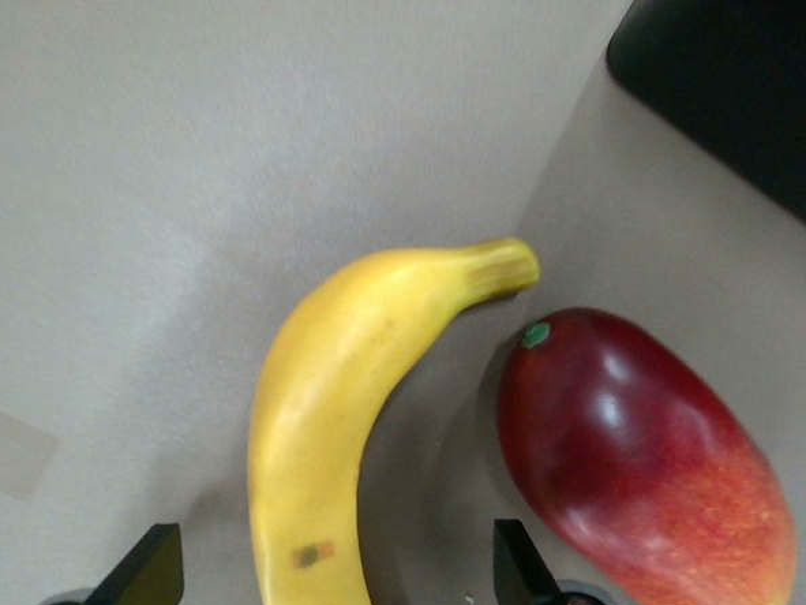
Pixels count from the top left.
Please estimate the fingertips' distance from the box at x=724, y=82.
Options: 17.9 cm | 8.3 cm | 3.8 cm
17.9 cm
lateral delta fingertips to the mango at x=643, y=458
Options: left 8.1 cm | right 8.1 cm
right 8.1 cm
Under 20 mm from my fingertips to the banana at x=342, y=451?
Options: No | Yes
No
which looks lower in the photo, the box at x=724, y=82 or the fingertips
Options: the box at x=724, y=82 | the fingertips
the fingertips
